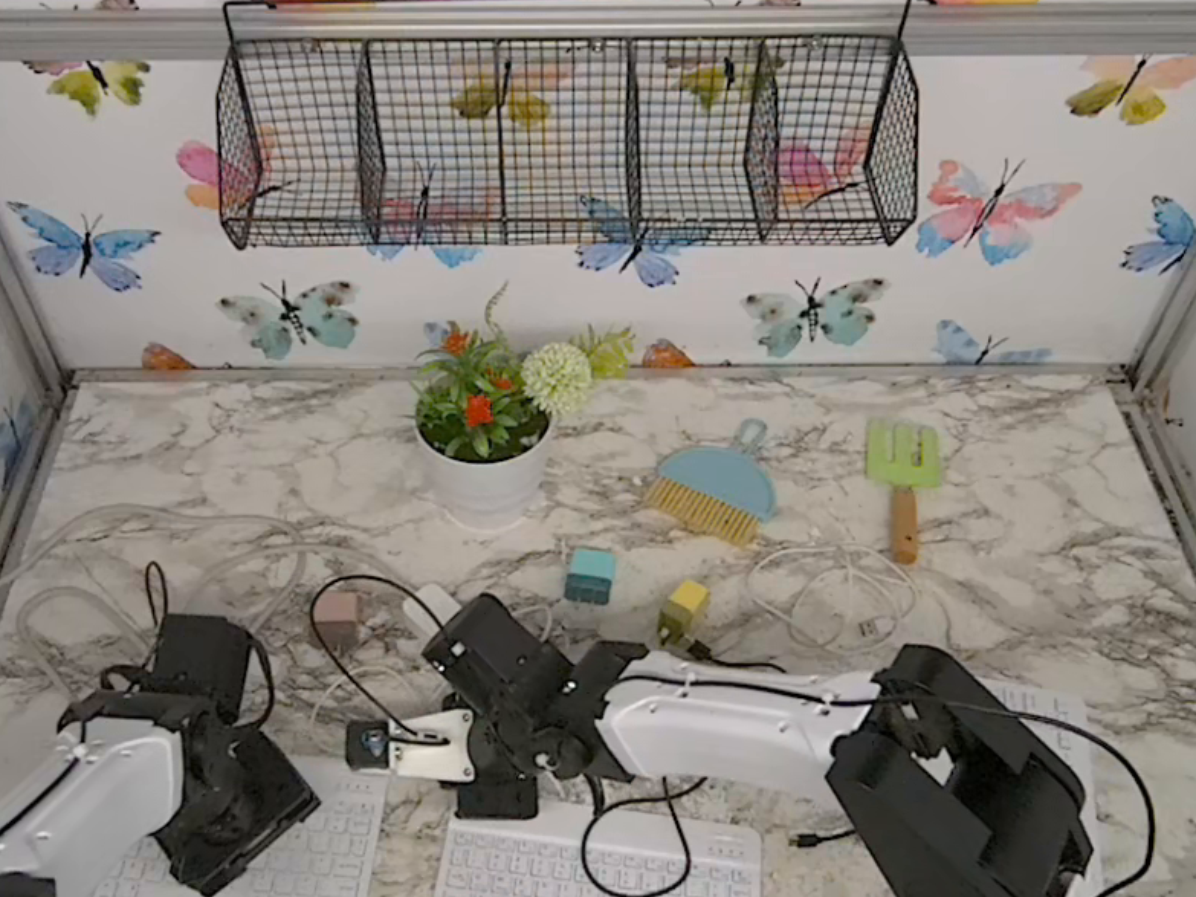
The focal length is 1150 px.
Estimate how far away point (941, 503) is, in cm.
112.8
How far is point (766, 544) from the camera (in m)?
1.094
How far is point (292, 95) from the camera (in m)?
0.979
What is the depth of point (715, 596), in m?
1.057
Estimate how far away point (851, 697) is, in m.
0.578
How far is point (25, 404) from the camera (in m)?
1.239
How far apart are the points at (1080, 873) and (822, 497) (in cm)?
58.9
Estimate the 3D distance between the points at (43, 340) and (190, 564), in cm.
32.8
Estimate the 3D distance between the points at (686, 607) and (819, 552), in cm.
16.2
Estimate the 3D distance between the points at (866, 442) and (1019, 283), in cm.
22.4
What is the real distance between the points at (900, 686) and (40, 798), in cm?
41.4
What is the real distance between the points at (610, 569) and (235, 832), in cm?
42.0
